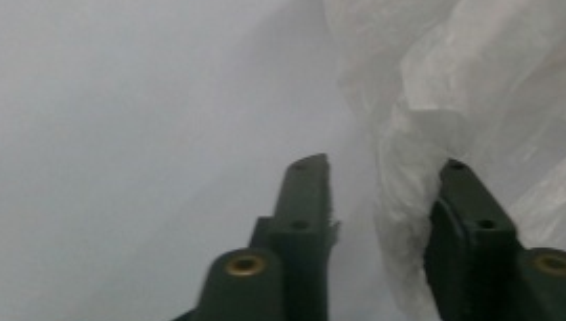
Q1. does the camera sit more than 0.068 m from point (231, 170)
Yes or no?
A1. yes

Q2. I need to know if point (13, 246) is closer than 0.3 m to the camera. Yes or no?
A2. yes

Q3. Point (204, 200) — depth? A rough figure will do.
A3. about 0.15 m

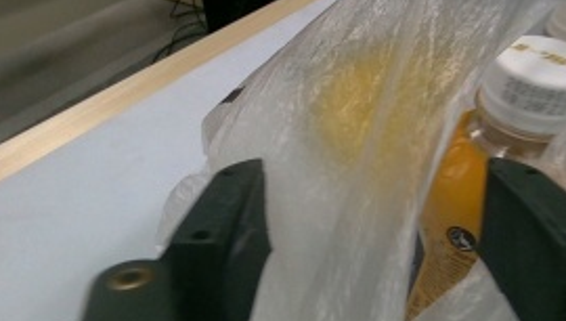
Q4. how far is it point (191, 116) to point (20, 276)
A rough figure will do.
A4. about 0.17 m

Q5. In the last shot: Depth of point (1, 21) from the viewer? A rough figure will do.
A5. about 1.42 m

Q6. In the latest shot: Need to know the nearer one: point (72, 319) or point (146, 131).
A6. point (72, 319)

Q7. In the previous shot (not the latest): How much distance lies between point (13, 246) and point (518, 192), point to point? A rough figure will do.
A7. about 0.15 m

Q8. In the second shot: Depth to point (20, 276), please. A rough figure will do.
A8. about 0.28 m

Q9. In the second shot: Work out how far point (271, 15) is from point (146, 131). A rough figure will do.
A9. about 0.26 m

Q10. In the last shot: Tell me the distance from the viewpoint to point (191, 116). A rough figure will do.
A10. about 0.39 m

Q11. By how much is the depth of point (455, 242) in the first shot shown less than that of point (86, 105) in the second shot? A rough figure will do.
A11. 0.36 m

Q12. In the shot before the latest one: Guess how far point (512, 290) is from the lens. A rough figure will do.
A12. about 0.07 m

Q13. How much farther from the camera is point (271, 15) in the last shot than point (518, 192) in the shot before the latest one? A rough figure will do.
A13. 0.44 m

